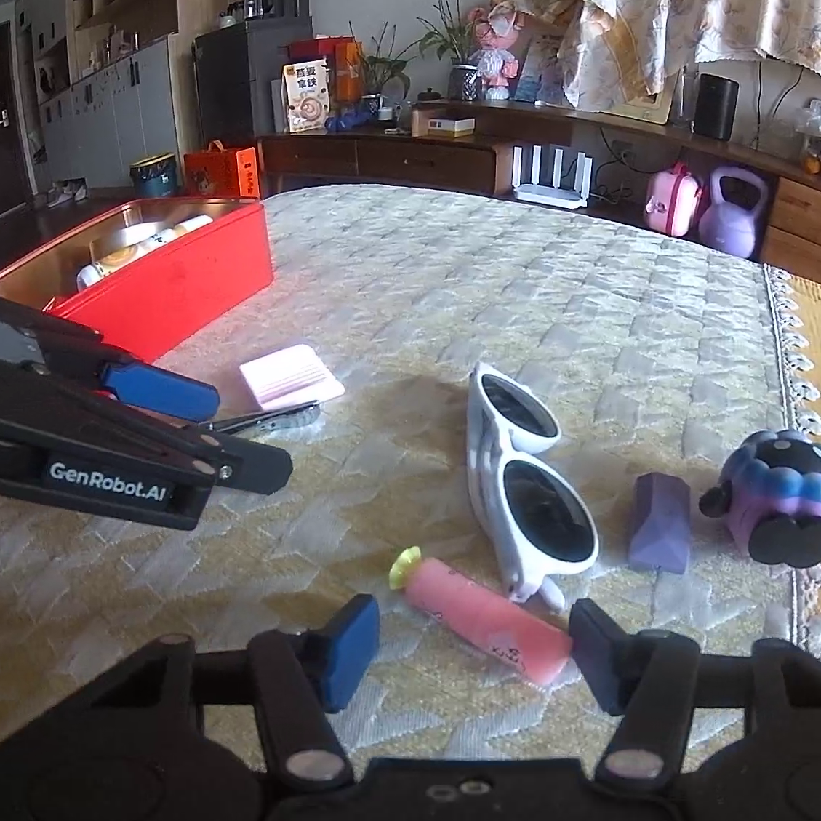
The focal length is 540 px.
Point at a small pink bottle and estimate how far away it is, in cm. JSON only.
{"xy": [489, 622], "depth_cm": 14.9}
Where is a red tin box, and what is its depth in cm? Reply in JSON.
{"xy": [170, 294], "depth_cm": 26.5}
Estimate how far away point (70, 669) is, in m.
0.137
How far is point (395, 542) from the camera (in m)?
0.187
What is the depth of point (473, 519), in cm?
19.6
